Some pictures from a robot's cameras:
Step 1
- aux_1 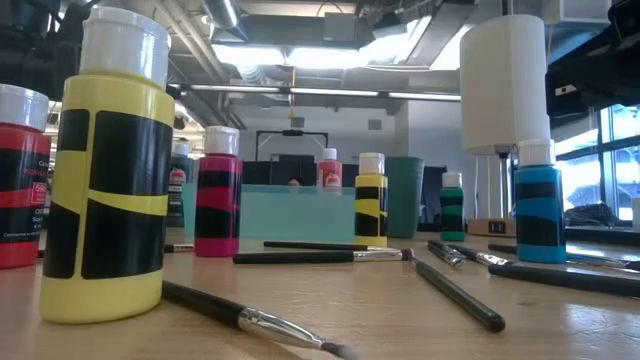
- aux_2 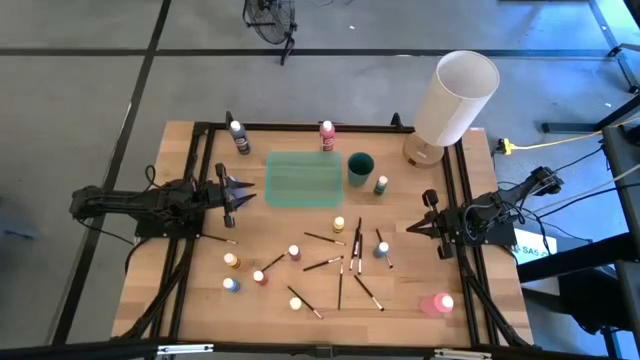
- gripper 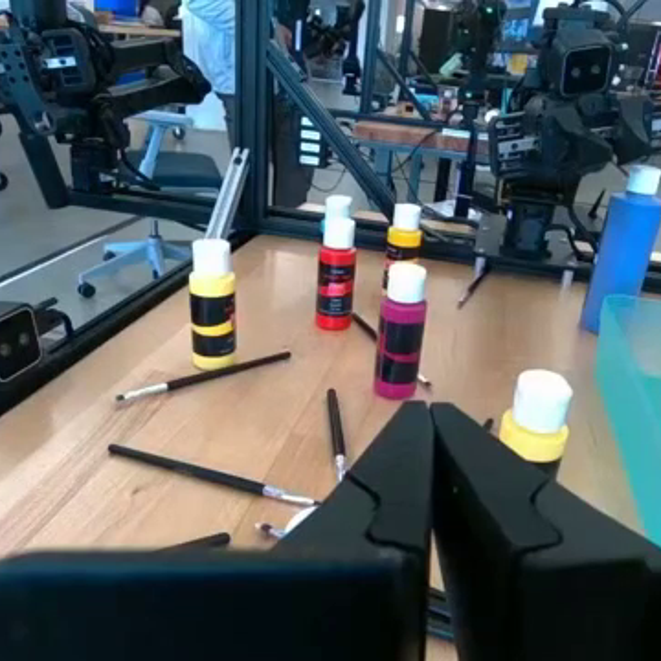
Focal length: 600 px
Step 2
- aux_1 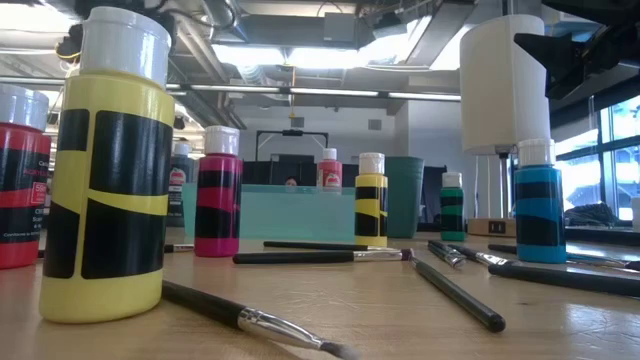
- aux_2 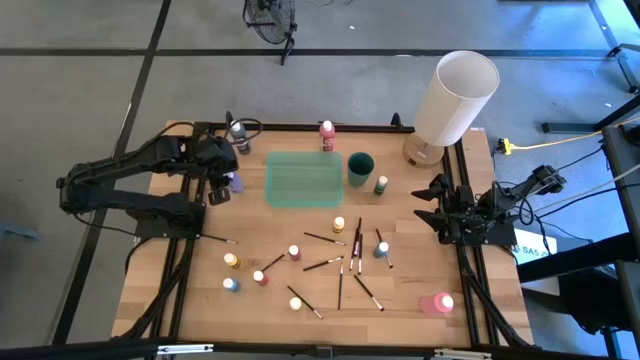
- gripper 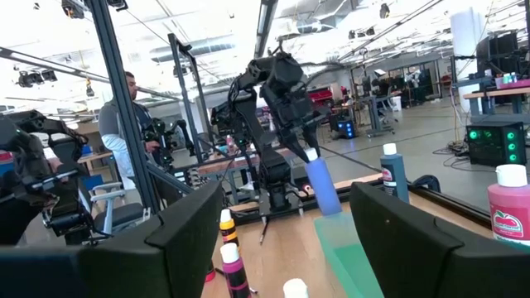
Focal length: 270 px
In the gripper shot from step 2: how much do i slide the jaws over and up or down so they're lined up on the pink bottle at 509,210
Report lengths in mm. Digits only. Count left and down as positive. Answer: [-295, 135]
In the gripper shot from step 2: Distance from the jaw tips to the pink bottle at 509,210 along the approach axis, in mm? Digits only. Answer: 188
